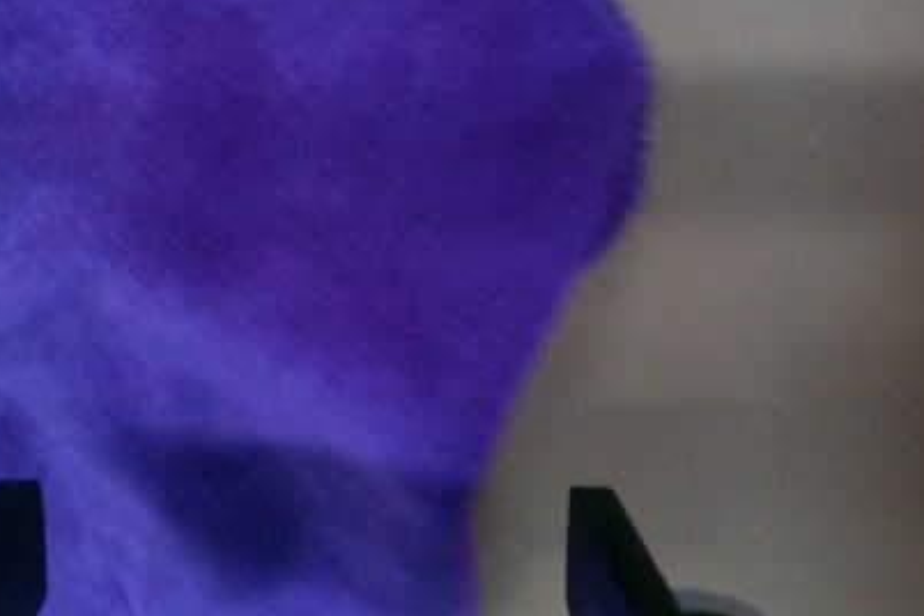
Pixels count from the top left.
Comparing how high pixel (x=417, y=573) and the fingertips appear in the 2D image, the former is lower.
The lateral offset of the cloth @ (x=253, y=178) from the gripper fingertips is 0.01 metres to the left.
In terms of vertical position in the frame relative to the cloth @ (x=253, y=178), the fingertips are further down.
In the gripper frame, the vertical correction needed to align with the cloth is 0.06 metres up.
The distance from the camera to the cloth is 0.16 metres.
